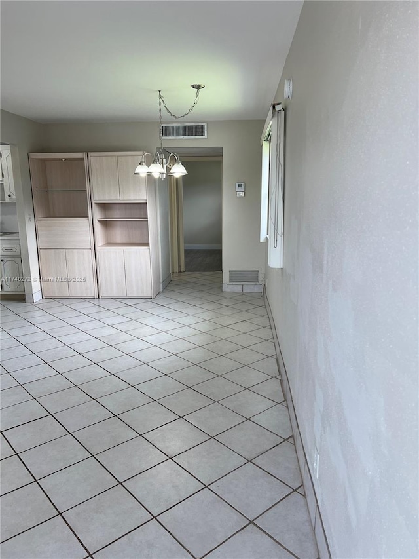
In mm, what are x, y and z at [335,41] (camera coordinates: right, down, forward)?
(476, -897, 1497)

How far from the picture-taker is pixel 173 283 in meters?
7.04

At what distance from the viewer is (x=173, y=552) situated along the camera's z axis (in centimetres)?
171

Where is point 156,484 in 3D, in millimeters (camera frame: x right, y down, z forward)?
(-281, 1094, 2117)

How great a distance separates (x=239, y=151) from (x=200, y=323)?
2734mm

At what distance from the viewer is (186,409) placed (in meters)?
2.84

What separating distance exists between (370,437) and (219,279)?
6288 millimetres

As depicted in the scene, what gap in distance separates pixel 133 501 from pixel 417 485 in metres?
1.63

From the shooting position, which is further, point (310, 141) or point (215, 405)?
point (215, 405)

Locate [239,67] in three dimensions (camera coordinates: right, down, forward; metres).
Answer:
(0.26, -1.82, 3.41)

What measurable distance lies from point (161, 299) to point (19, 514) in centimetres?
410

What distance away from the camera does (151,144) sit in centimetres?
586

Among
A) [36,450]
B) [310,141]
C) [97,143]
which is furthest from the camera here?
[97,143]

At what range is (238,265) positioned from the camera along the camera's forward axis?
6230 mm

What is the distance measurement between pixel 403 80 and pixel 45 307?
5474mm

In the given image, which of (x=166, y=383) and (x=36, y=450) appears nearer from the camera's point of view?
(x=36, y=450)

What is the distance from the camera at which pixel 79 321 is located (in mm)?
4906

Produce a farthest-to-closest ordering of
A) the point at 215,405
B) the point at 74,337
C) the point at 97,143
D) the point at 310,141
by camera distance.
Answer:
the point at 97,143
the point at 74,337
the point at 215,405
the point at 310,141

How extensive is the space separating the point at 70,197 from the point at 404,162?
6024 millimetres

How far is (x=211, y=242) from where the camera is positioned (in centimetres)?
1132

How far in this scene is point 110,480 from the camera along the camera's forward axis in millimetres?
2160

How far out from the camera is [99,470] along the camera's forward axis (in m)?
2.24

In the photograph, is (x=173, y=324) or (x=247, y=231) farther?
(x=247, y=231)
